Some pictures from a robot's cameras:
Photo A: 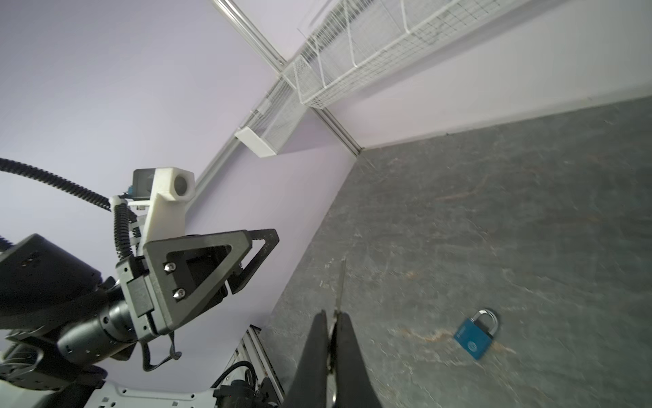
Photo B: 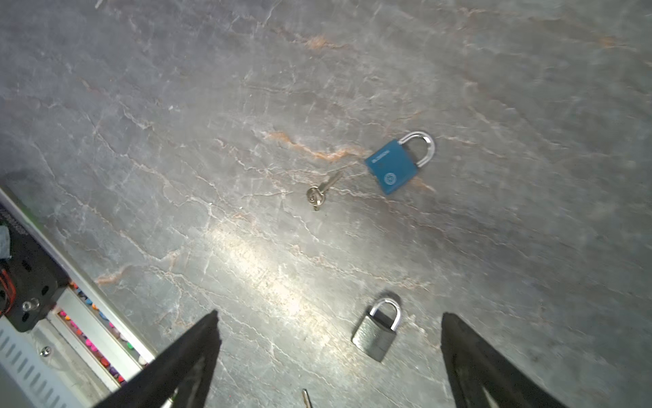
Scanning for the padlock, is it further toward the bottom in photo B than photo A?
no
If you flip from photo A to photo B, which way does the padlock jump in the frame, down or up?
up
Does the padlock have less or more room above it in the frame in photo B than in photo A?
less
